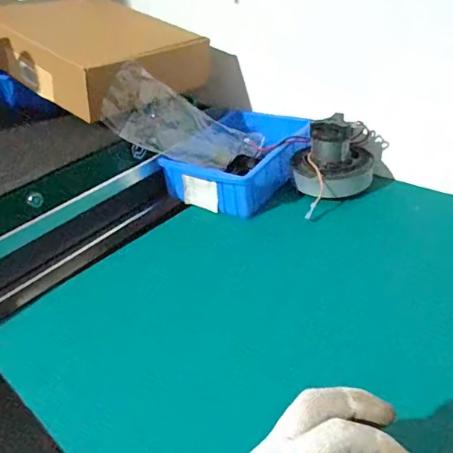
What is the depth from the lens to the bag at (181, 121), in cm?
73.2
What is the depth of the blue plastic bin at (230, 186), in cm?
76.4
